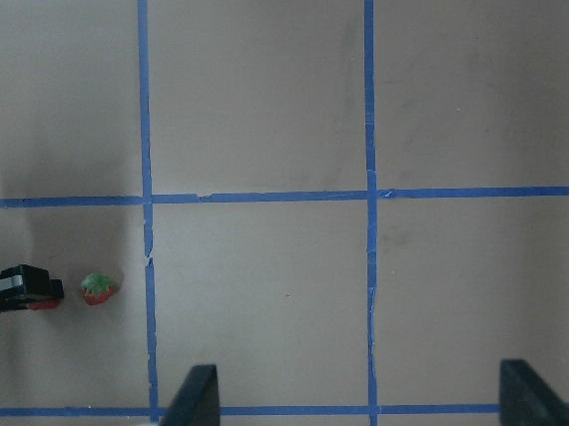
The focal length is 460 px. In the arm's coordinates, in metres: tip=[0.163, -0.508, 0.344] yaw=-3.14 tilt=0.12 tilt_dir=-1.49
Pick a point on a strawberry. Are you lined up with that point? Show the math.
Strawberry: at (98, 286)
Spot straight below the gripper: (339, 263)
Gap right in the picture ≈ -0.252 m
Gap up in the picture ≈ -0.018 m
Picture right, in the arm's axes = (cos(yaw), sin(yaw)) = (cos(-3.14), sin(-3.14)) = (-1.000, -0.002)
Picture up, in the arm's axes = (-sin(yaw), cos(yaw)) = (0.002, -1.000)
Move = gap right · picture right + gap up · picture up = -0.252 · (-1.000, -0.002) + (-0.018) · (0.002, -1.000) = (0.252, 0.019) m
Goal = tip + move = (0.163, -0.508) + (0.252, 0.019) = (0.415, -0.489) m
Distance to move = √(0.252² + 0.019²) = 0.253 m
Lined up (within 0.02 m)? 0.253 ≥ 0.02, so no
